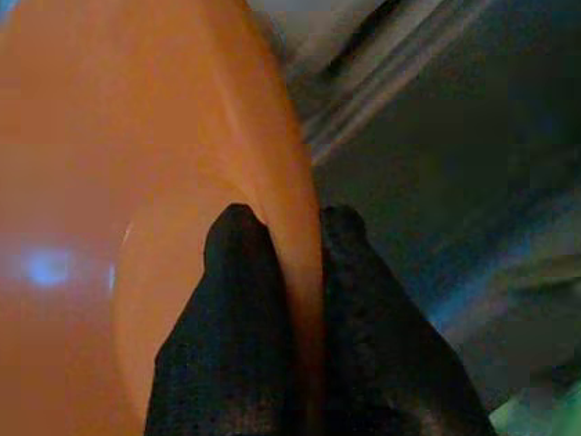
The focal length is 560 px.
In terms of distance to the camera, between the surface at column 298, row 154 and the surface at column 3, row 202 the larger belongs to the surface at column 3, row 202.
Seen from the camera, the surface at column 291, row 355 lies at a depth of 2.6in.
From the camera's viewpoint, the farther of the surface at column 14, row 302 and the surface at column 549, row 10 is the surface at column 549, row 10.
